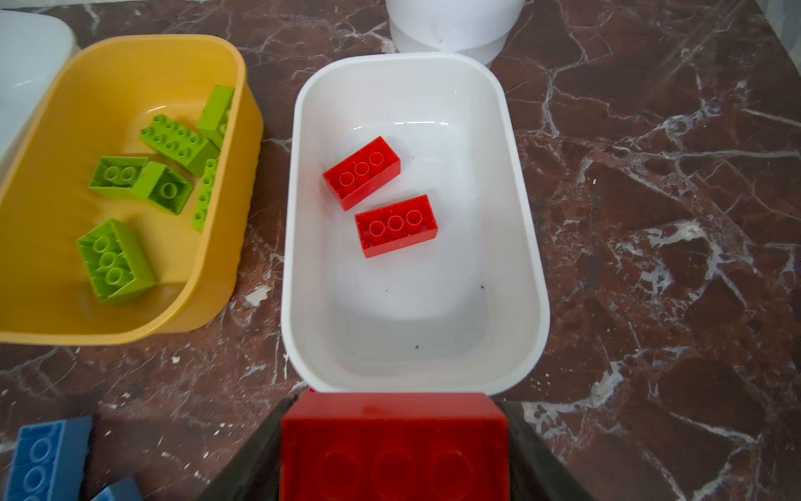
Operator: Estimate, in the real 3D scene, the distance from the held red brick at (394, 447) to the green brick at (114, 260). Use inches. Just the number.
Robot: 11.2
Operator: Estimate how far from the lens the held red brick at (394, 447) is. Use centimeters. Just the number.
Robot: 6.7
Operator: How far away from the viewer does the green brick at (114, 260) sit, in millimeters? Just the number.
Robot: 232
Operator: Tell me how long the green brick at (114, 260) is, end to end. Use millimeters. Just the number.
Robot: 69
